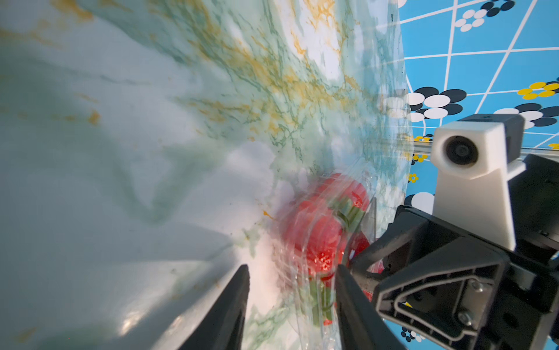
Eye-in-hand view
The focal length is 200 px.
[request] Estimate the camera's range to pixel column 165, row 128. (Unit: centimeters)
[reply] 7.1
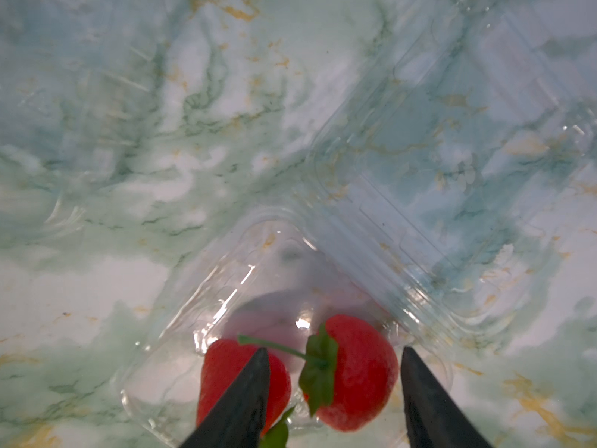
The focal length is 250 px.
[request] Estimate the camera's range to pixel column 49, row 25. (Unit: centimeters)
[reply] 11.6
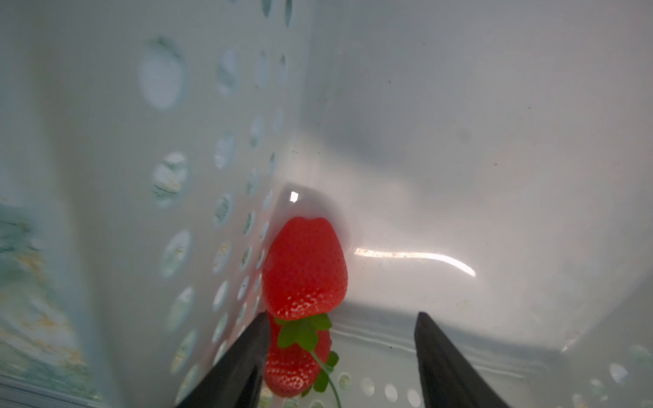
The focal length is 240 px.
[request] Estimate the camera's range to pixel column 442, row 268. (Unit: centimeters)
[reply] 13.1
